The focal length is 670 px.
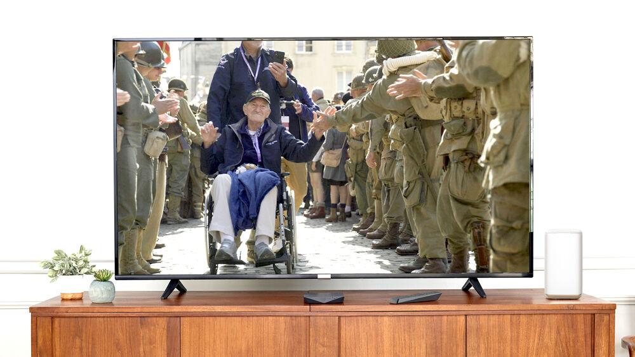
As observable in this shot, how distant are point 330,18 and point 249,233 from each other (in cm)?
129

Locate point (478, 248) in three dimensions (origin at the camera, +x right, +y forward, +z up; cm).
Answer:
(81, 337, -35)

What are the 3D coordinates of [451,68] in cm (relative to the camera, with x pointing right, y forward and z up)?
(66, 330, 54)

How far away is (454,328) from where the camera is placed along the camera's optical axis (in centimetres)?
316

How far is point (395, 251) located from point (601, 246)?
1.29 m

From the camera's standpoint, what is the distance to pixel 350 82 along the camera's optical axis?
10.9ft

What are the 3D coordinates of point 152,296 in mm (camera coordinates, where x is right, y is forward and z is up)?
(-853, 3475, -612)

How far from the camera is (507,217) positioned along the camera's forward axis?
3357mm

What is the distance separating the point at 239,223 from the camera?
3.37 metres

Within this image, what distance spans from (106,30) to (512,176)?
2.31 meters

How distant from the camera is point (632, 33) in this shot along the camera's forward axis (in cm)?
378

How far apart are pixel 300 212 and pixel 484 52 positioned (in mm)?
1196

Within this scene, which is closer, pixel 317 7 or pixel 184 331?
pixel 184 331

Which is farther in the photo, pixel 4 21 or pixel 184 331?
pixel 4 21

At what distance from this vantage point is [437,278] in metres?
3.69

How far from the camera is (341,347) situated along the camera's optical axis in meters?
3.16

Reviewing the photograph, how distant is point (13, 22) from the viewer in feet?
12.3

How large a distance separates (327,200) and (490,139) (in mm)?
859

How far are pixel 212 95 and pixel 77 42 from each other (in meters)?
0.98

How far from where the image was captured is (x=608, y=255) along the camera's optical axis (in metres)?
3.79
